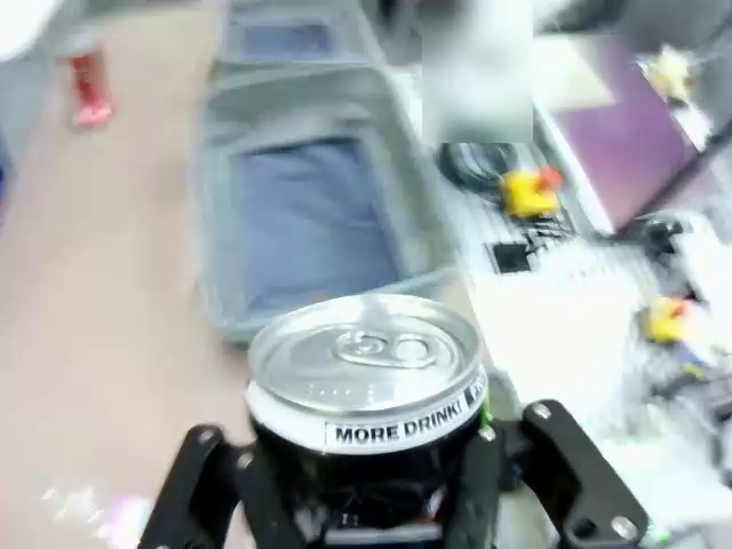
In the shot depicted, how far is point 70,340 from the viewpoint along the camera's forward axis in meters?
0.35

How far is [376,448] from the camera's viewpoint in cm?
8.6

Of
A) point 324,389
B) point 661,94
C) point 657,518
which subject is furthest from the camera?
point 661,94

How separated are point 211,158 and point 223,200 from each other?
0.195ft

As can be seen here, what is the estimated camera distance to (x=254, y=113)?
1.508 ft

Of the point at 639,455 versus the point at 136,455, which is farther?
the point at 639,455

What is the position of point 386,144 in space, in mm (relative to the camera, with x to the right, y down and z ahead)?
(23, -165, 483)

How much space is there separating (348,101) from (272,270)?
0.23m

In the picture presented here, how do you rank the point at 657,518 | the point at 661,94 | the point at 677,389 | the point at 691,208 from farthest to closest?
the point at 661,94 > the point at 691,208 > the point at 677,389 > the point at 657,518

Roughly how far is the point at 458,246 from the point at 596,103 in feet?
2.36

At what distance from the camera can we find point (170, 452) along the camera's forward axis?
1.067ft

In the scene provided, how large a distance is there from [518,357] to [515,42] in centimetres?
53.5

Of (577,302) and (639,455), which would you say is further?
(577,302)

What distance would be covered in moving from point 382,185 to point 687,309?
0.58m

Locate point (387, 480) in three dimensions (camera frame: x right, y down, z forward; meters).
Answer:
(0.005, 0.047, 0.089)

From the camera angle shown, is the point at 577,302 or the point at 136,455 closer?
the point at 136,455

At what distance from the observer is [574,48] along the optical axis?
0.84m

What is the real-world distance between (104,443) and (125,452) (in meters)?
0.02

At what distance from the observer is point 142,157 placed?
463 millimetres

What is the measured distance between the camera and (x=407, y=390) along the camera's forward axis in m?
0.10

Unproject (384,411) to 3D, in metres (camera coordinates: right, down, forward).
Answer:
(0.004, 0.029, 0.090)

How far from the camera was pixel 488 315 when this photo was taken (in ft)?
1.97

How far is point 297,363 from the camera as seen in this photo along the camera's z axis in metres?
0.11
